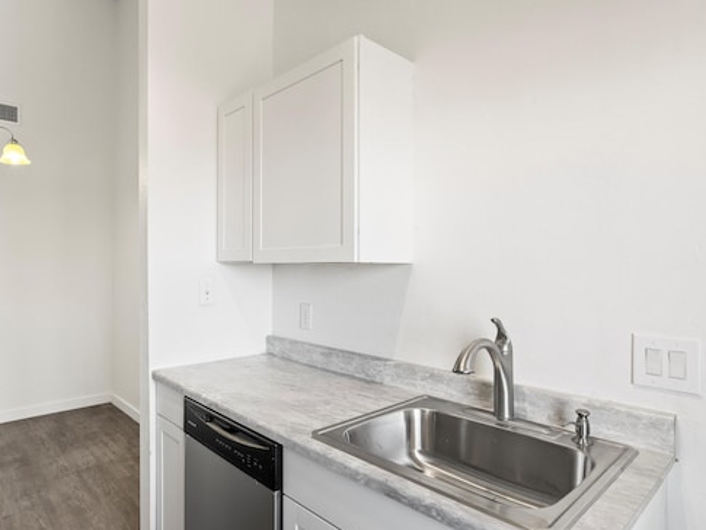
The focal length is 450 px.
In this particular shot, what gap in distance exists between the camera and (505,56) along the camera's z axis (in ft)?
4.78

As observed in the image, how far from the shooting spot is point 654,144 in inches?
46.8

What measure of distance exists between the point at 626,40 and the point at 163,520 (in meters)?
2.27

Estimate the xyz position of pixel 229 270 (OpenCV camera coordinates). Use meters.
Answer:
(-0.60, 0.02, 2.09)

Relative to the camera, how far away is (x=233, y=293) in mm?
2105

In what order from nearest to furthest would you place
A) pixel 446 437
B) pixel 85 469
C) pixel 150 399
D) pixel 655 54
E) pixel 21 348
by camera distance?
pixel 655 54 < pixel 446 437 < pixel 150 399 < pixel 85 469 < pixel 21 348

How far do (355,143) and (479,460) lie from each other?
1.04 meters

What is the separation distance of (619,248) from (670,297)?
16 cm

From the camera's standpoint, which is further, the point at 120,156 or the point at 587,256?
the point at 120,156

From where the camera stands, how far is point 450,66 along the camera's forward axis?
1588 millimetres

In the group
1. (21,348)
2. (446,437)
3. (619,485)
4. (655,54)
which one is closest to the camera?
(619,485)

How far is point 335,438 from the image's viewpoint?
118 centimetres

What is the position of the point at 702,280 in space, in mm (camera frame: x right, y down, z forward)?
(816, 36, 1131)

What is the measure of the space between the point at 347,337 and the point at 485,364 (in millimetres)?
619

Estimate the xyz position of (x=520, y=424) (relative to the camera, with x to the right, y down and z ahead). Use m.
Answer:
(0.47, 0.45, 1.32)

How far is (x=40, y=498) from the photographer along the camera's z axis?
2.28m

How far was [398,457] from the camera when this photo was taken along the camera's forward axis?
1.41m

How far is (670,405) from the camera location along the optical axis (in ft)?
3.86

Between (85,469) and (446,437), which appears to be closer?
(446,437)

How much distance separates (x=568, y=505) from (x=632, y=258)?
66 centimetres

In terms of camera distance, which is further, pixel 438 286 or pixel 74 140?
pixel 74 140

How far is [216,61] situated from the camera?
6.71ft

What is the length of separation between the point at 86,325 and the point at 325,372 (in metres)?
2.86
